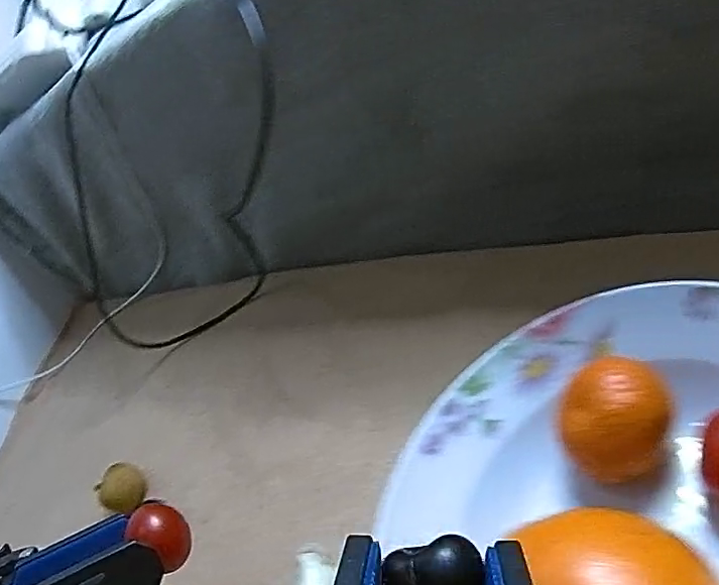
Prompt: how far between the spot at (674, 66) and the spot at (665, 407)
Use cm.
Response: roughly 12.7 cm

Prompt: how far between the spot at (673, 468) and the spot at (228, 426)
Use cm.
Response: roughly 23.4 cm

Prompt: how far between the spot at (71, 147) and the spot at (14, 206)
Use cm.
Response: roughly 12.9 cm

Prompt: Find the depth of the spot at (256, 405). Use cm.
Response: That's 33.2 cm.

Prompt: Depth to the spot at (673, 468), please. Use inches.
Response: Close to 7.2 in.

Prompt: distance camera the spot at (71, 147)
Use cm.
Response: The spot at (71, 147) sits about 39.2 cm away.

